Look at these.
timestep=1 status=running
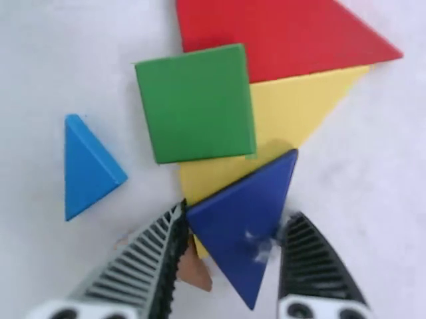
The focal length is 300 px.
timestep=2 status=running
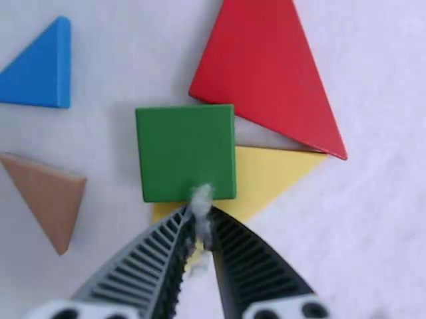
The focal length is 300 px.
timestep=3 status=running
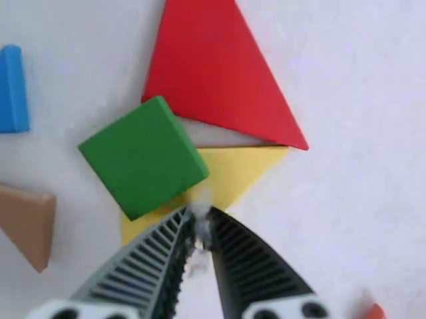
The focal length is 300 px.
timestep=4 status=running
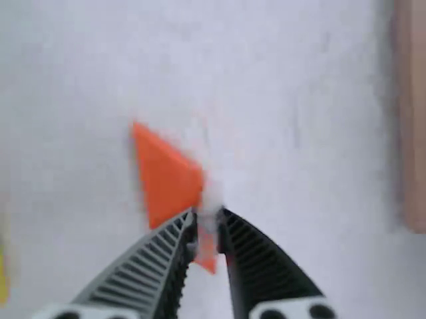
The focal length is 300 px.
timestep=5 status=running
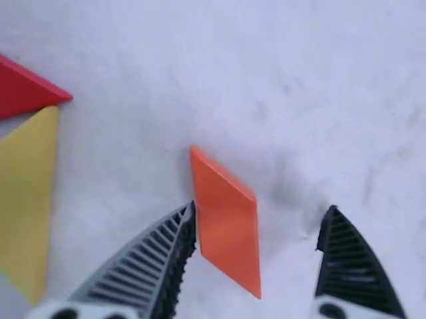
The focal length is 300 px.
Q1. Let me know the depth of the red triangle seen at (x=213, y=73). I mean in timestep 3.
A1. 4.4 inches.

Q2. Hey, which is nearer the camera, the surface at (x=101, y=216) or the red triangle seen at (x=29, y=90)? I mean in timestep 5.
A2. The red triangle seen at (x=29, y=90).

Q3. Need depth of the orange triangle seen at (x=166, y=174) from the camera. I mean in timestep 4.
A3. 4.8 inches.

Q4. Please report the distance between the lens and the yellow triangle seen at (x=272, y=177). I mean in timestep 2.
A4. 4.5 inches.

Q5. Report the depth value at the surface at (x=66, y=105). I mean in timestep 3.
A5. 4.9 inches.

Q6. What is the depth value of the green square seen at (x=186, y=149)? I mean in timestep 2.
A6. 4.0 inches.

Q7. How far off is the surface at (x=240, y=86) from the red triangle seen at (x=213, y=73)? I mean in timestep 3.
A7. 0.4 inches.

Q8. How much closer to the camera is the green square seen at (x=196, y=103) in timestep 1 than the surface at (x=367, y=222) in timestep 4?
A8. 1.4 inches.

